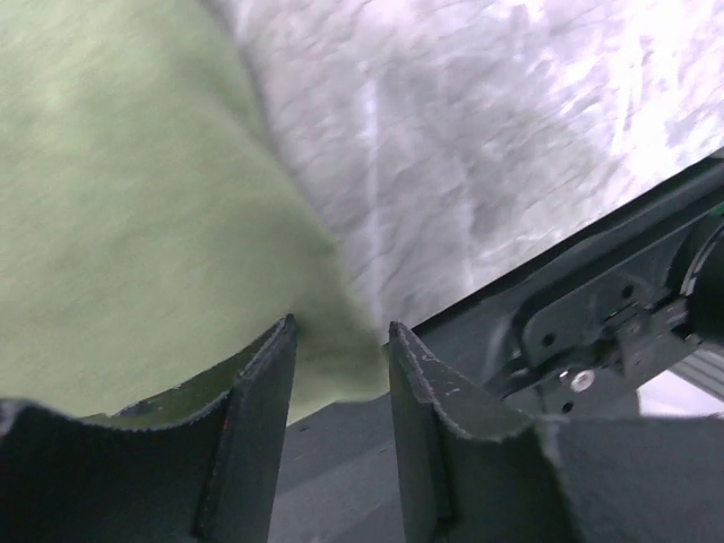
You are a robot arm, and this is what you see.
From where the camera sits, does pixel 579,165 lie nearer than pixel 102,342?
nope
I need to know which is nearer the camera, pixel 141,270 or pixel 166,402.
pixel 166,402
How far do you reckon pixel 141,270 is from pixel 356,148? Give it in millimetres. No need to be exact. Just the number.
76
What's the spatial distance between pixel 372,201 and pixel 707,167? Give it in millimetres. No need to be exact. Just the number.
149
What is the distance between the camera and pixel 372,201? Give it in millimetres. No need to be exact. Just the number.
148
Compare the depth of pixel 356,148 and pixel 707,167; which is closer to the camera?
pixel 356,148
